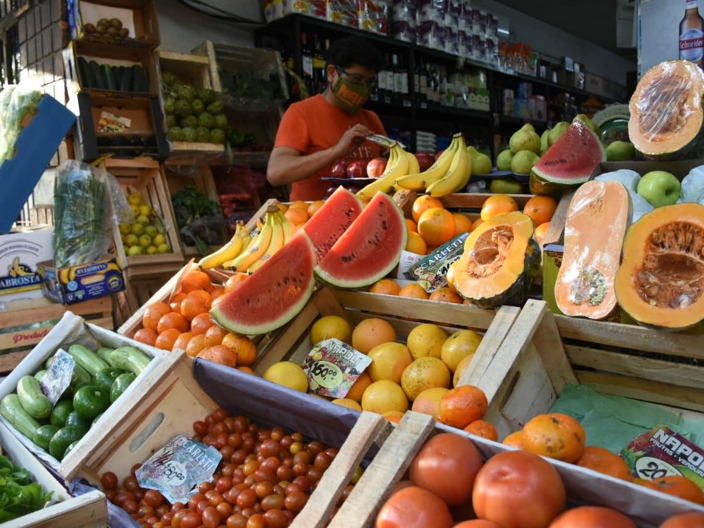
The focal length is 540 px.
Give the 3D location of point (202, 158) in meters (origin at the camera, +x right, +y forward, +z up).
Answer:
(-1.14, 4.16, 0.80)

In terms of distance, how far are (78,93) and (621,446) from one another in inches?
148

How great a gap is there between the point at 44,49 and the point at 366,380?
14.3ft

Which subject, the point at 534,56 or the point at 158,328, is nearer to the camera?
the point at 158,328

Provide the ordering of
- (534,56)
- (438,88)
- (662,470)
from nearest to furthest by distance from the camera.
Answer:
(662,470) < (438,88) < (534,56)

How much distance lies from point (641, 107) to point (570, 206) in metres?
0.56

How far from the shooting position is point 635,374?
4.11ft

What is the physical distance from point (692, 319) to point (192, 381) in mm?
1263

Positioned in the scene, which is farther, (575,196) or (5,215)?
(5,215)

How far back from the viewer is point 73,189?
3513 mm

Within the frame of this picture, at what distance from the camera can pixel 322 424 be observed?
50.6 inches

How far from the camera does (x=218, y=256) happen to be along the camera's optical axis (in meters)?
2.40

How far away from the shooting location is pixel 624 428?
1.19 meters

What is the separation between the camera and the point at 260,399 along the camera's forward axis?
1401 millimetres

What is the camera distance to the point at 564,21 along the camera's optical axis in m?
8.46

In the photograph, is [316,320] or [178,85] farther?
[178,85]

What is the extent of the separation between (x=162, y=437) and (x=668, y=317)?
1313mm

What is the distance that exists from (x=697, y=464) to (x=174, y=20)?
186 inches

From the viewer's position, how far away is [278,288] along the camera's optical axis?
5.85 ft

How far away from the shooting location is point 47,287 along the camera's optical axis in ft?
10.9

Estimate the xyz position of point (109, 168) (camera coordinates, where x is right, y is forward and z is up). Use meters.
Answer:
(-1.75, 3.93, 0.69)

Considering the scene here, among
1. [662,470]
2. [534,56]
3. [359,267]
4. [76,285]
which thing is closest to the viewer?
[662,470]

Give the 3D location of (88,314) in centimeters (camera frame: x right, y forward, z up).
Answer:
(-161, 333, -31)
